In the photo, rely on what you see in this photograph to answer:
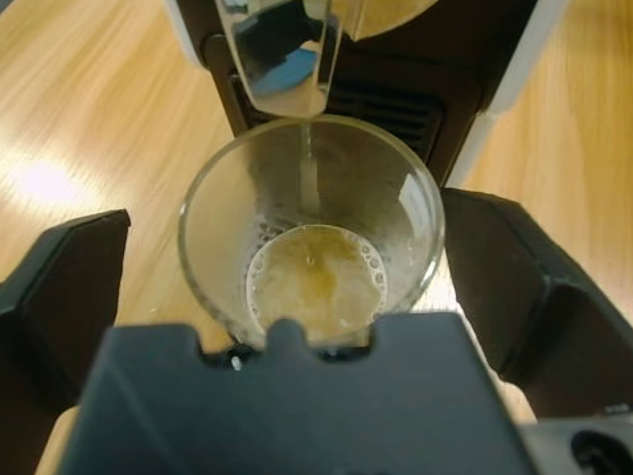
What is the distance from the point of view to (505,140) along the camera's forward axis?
24.8 centimetres

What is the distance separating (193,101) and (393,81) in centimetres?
20.4

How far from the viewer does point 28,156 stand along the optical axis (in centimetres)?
26.1

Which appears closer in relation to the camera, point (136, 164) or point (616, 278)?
point (616, 278)

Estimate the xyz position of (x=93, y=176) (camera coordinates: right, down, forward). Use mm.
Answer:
(-149, -41, 251)

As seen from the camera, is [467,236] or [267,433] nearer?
[267,433]

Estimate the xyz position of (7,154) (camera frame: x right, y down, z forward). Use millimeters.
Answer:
(-221, -60, 263)

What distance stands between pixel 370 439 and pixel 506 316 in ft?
0.186

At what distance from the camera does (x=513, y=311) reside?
0.283ft

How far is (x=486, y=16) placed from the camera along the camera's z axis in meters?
0.091

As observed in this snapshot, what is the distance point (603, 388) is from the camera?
70 millimetres

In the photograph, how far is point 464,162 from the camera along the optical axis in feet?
0.492

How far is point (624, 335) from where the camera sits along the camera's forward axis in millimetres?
67

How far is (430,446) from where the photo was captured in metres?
0.044

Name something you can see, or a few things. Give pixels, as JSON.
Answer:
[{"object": "coffee", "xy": [315, 290]}, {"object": "glass", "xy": [311, 228]}]

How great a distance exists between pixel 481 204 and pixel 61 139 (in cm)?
28.4

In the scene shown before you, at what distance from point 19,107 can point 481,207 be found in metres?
0.338

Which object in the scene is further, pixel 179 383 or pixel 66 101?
pixel 66 101
